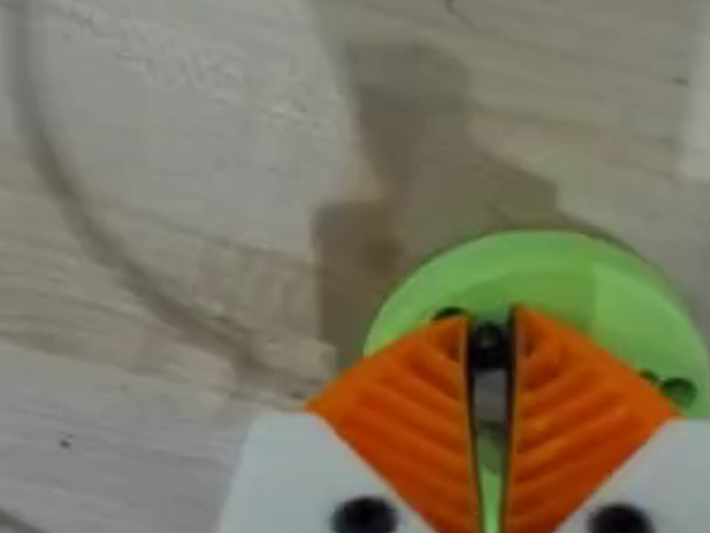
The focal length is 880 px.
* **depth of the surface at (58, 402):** 10 in
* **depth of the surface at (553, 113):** 8 in
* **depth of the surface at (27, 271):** 9 in
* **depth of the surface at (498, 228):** 8 in
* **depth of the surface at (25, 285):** 9 in
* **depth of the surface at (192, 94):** 8 in
